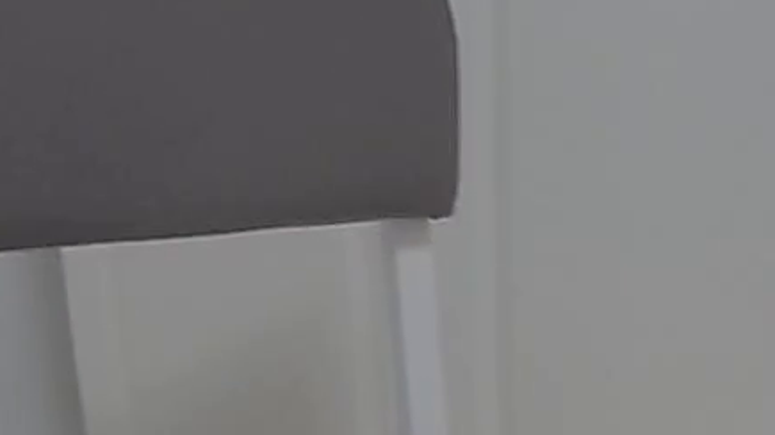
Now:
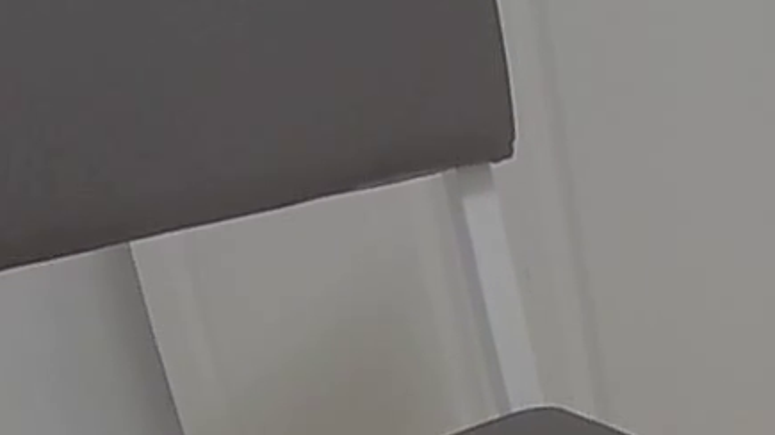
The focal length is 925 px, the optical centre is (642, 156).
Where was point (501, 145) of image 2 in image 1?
[442, 201]
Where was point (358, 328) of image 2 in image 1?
[275, 354]
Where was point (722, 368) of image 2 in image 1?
out of view
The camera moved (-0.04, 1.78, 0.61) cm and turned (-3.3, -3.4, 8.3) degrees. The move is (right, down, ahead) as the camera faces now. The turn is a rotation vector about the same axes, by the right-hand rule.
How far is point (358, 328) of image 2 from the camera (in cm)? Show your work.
Same point in image 1: (275, 354)
Lens distortion: too large to triangulate
Depth by eye ≈ 86.2 cm
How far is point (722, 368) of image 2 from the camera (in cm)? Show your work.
Same point in image 1: out of view, so can't triangulate
Depth by eye ≈ 84.8 cm
